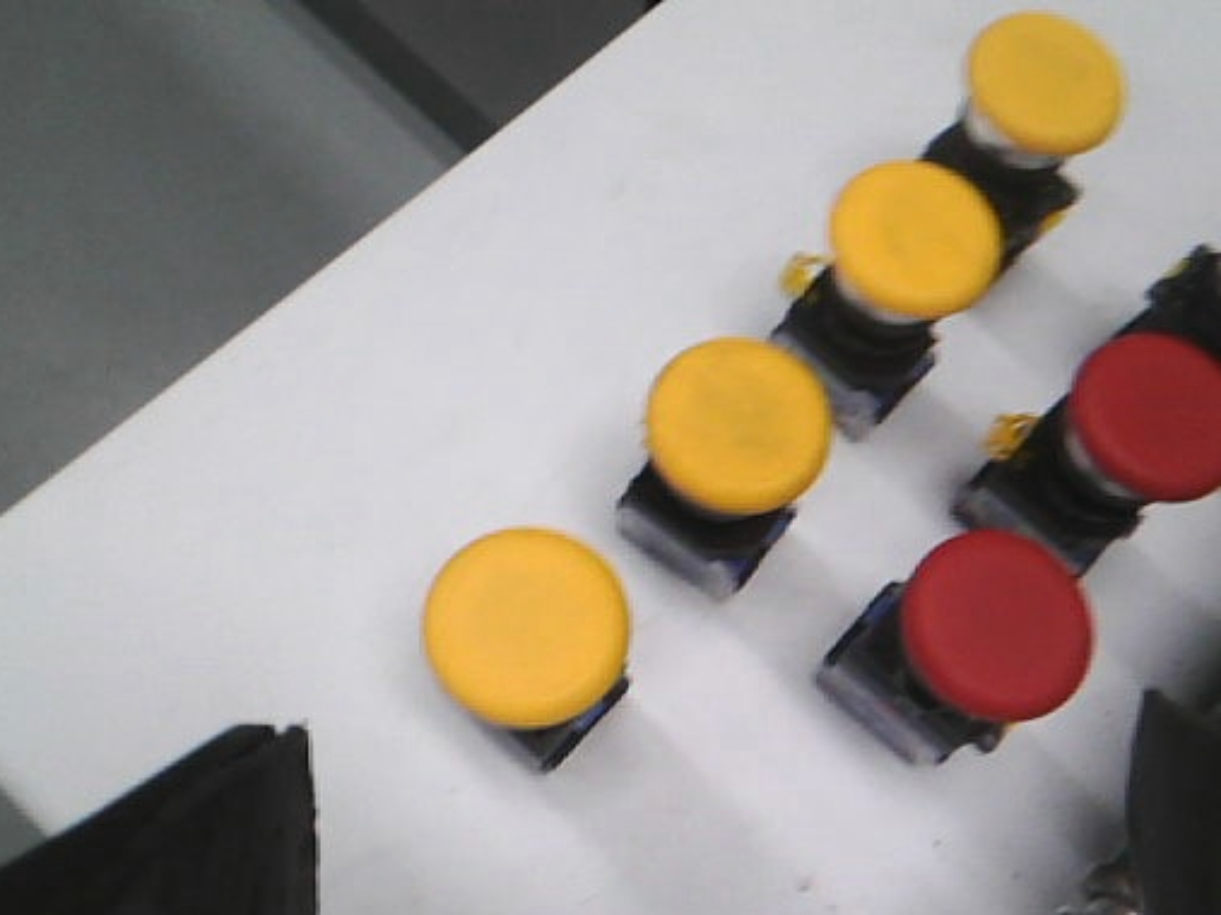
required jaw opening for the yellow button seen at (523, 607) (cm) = 3.7
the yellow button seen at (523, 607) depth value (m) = 0.218
